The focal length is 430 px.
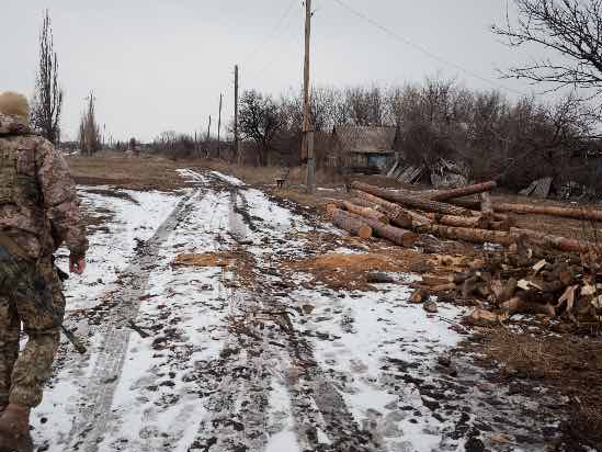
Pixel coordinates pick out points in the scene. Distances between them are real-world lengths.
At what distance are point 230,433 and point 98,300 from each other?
2959mm

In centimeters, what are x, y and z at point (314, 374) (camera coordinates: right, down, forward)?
(10, 120, 350)

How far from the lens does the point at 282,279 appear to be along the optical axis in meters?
6.02

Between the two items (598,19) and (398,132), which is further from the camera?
(398,132)

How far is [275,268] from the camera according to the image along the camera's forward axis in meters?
6.54

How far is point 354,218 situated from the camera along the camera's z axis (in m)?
9.92

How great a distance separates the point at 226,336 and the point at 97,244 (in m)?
4.48

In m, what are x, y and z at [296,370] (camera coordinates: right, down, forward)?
(-0.04, 1.19, 3.56)

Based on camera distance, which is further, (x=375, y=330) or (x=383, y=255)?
(x=383, y=255)

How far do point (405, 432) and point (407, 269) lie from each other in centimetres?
420

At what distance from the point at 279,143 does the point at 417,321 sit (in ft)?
116

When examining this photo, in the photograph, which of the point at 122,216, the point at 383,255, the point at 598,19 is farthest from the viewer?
the point at 122,216

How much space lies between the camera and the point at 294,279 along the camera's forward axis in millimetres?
6058

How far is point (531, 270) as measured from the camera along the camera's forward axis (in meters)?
5.68

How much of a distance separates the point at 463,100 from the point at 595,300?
161ft

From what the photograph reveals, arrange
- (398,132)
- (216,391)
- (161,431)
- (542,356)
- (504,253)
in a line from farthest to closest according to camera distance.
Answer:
1. (398,132)
2. (504,253)
3. (542,356)
4. (216,391)
5. (161,431)

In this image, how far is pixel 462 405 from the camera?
316cm

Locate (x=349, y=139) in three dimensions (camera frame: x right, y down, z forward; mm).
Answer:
(3775, -6853, 35282)

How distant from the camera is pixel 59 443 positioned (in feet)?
8.06

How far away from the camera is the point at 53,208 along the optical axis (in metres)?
2.49

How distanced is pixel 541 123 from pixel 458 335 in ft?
11.3

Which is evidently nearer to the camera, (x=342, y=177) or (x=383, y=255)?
(x=383, y=255)

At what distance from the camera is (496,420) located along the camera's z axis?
2.98m
